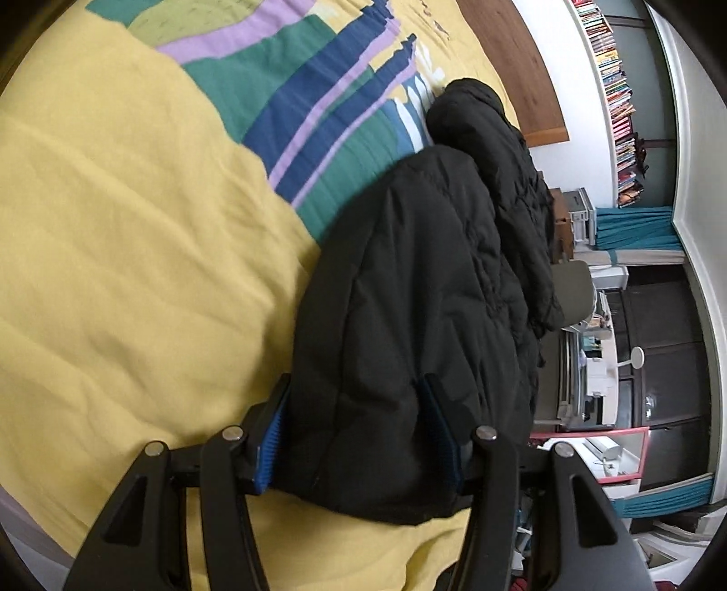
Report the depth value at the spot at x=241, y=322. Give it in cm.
Depth: 9.7 cm.

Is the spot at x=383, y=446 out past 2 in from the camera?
yes

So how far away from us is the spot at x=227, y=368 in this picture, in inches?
Estimated at 3.6 in.

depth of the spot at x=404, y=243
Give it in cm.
Approximately 12.8 cm.

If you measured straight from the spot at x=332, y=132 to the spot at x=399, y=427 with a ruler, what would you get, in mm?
The distance is about 155 mm.

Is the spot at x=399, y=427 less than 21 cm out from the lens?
yes

